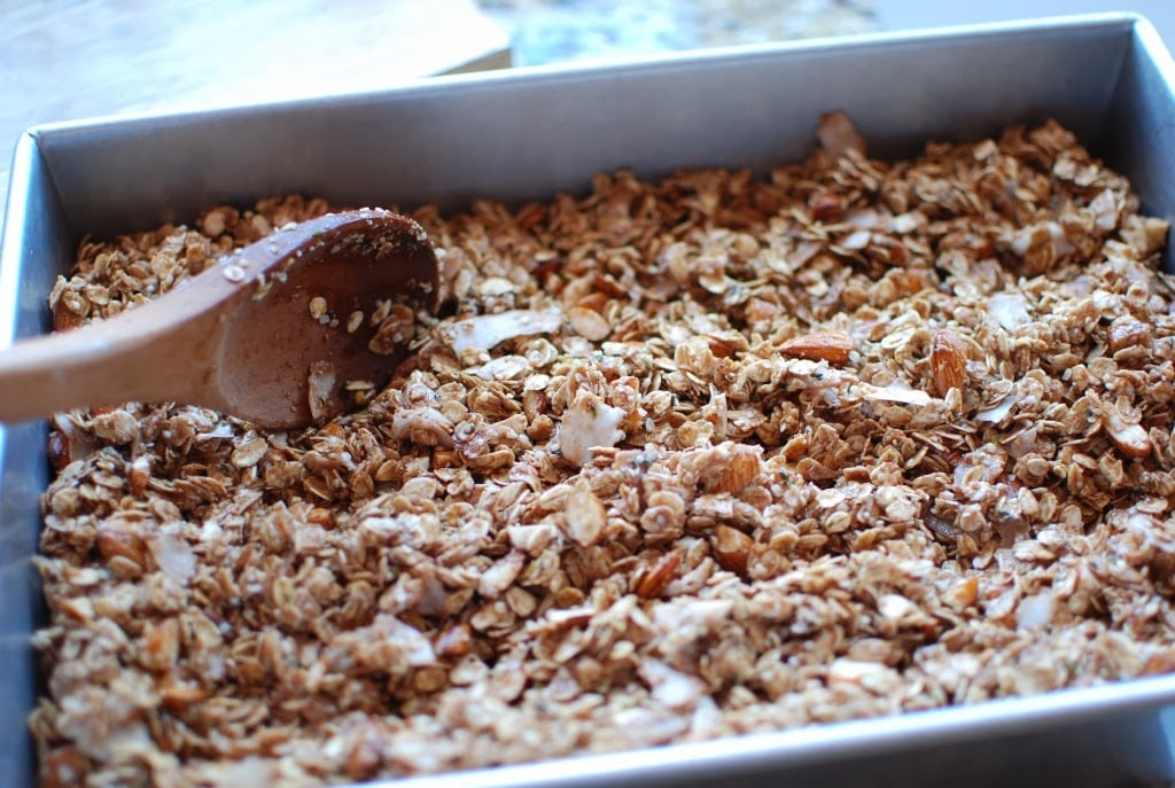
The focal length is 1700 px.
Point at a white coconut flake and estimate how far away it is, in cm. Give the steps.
Pixel: (498, 329)
Endpoints: (443, 337), (561, 317)
Size in pixels = √((561 - 443)² + (337 - 317)²) = 120 px
Actual size ≈ 3.4 cm
Depth = focal length · actual size / size in pixels = 1700 · 3.4 / 120 = 48.2 cm
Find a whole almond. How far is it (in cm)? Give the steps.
Pixel: (821, 346)
Endpoints: (779, 346), (853, 348)
Size in pixels = √((853 - 779)² + (348 - 346)²) = 74 px
Actual size ≈ 2.1 cm
Depth = focal length · actual size / size in pixels = 1700 · 2.1 / 74 = 48.2 cm
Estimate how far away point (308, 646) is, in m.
0.409
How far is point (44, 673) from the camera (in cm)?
40.7
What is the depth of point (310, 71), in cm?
53.8
